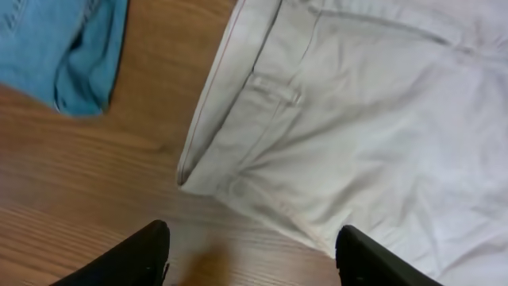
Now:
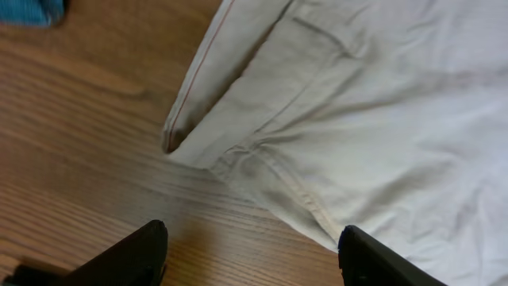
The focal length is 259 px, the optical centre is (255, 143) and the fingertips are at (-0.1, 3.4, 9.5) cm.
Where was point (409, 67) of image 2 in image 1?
[335, 105]
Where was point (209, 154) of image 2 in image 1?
[210, 183]
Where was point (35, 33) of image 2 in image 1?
[91, 120]
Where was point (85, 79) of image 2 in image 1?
[122, 143]
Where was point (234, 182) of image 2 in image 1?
[231, 202]
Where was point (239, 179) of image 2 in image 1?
[234, 200]
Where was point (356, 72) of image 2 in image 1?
[299, 114]
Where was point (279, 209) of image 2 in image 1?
[266, 218]
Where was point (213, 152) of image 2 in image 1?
[212, 181]
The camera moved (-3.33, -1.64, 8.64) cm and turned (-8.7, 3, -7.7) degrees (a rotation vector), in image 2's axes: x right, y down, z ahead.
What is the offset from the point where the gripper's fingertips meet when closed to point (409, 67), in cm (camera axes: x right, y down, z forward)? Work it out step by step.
In image 1: (335, 105)
Lens distortion: small
With the camera's turn undone = (335, 105) rotated by (8.7, -3, 7.7) degrees = (330, 75)
Disparity in x = 330 - 409 = -79 px
Pixels from centre = 330 - 255 = 75 px
Depth = (focal length * move right - pixels from centre * move ahead) / disparity = (259 * (-3.33) - 75 * 8.64) / (-79) = (-862.47 - 648) / (-79) = -1510.47 / (-79) = 19.1 cm
Right of the camera ~ 11.6 cm
Down from the camera ~ -5.7 cm
From the fingertips = (right, down, depth) - fingertips = (11.6, -5.7, 19.1) - (-0.1, 3.4, 9.5) = (11.7, -9.1, 9.6) cm
Would closing now pinch that exact spot? no
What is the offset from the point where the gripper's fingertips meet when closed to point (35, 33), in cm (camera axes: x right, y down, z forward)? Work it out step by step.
In image 1: (91, 120)
Lens distortion: small
With the camera's turn undone = (91, 120) rotated by (8.7, -3, 7.7) degrees = (73, 53)
Disparity in x = 73 - 35 = 38 px
Pixels from centre = 73 - 255 = -182 px
Depth = (focal length * move right - pixels from centre * move ahead) / disparity = (259 * (-3.33) - (-182) * 8.64) / 38 = (-862.47 - (-1572.48)) / 38 = 710.01 / 38 = 18.7 cm
Right of the camera ~ -16.1 cm
Down from the camera ~ -8.0 cm
From the fingertips = (right, down, depth) - fingertips = (-16.1, -8.0, 18.7) - (-0.1, 3.4, 9.5) = (-16.0, -11.4, 9.2) cm
Would closing now pinch that exact spot? no
